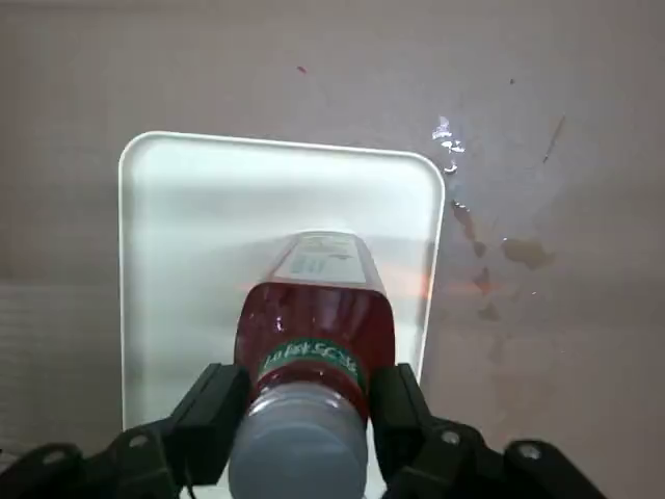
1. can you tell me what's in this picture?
a black gripper is holding a bottle of something red with a gray cap over a white tray, with some spilled liquid off to the right.
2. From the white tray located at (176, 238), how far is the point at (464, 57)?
28.0 centimetres
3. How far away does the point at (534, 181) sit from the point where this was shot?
33.4 centimetres
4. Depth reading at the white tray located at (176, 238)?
34.4 centimetres
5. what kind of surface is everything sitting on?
it's a plain grayish-brown surface with some wet spots and stains on it.
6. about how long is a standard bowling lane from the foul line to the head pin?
it's about 60 feet, or roughly 18.3 meters.
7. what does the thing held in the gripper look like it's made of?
it looks like clear plastic with red stuff inside.
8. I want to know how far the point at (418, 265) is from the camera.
34.7 centimetres
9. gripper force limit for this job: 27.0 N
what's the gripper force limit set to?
27.0 N
